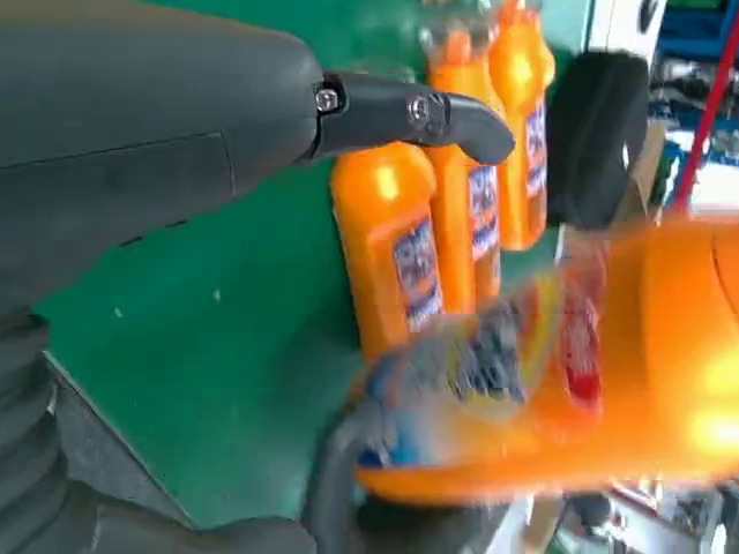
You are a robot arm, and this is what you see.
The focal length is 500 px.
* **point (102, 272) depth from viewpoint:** 250 mm
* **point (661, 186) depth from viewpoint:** 2597 mm
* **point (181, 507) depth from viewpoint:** 334 mm
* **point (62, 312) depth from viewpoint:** 239 mm
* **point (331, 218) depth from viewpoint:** 382 mm
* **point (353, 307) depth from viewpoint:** 434 mm
